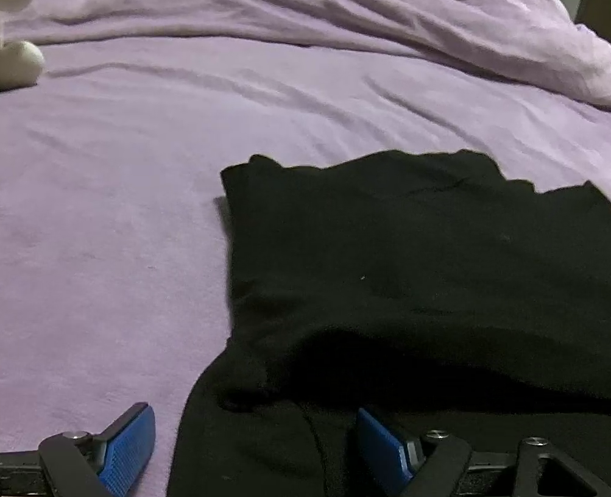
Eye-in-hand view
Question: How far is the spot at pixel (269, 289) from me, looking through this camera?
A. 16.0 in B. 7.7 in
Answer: B

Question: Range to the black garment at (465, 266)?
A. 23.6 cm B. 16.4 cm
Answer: A

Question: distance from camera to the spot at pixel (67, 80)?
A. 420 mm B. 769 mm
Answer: A

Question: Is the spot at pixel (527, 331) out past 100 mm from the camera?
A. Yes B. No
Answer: A

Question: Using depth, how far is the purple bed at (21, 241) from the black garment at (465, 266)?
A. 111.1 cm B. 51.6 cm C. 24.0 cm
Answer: C

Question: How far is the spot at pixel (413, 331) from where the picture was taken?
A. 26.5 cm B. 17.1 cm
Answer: B

